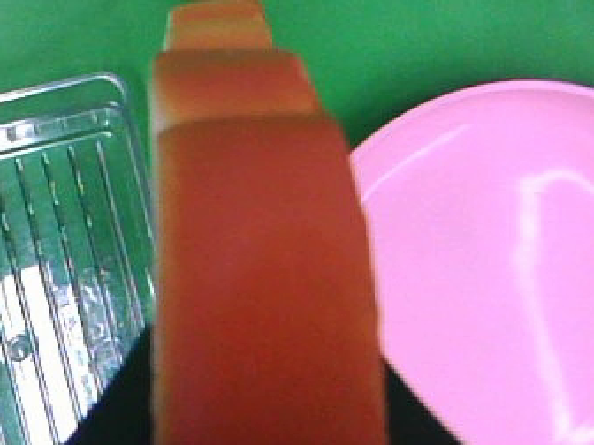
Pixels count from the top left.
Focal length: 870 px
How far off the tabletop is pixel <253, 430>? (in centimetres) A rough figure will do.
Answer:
31
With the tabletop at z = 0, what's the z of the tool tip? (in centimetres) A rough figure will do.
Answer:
26
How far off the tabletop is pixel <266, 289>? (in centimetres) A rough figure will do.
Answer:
31
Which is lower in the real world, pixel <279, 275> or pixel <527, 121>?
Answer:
pixel <527, 121>
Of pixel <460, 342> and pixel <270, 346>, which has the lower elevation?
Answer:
pixel <460, 342>
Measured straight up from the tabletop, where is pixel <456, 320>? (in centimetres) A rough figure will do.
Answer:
0
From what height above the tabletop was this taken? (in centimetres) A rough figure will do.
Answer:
38
